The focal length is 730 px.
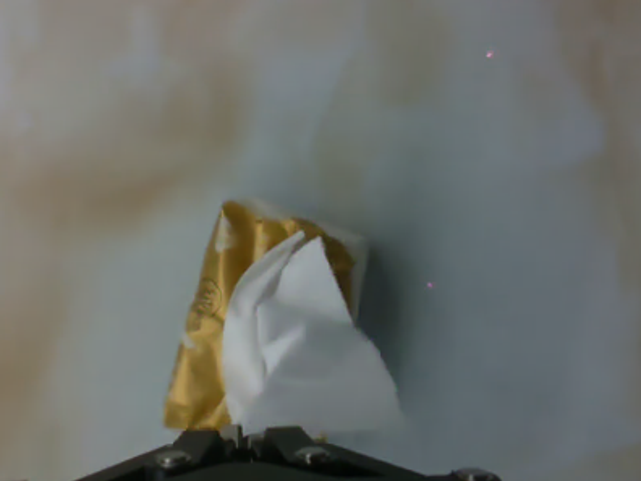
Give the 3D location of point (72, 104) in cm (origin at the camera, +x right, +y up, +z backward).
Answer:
(-14.5, 8.0, -41.8)

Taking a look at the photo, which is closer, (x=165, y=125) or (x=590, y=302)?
(x=165, y=125)

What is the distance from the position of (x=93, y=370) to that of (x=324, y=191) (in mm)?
177

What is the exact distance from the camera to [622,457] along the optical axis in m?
0.471

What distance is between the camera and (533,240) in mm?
451

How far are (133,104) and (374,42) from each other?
14.5 cm

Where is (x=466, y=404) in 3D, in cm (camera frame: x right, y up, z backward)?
(8.9, -10.0, -45.8)

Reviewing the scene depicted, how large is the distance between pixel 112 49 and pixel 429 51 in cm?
18.5

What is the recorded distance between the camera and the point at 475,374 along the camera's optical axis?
457mm

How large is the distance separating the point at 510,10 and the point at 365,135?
109mm

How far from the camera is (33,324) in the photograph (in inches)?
16.94

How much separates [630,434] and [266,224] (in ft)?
0.857

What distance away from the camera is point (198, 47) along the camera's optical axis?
421 millimetres

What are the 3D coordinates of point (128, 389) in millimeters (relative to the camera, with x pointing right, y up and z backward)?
(-117, -91, -440)

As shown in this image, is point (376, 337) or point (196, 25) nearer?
point (196, 25)

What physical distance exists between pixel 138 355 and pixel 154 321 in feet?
0.077

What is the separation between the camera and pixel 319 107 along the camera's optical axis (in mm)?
431

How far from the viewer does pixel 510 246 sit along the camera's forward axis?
450 mm

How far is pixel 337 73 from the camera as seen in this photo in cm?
43.0

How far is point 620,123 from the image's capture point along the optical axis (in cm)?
44.8
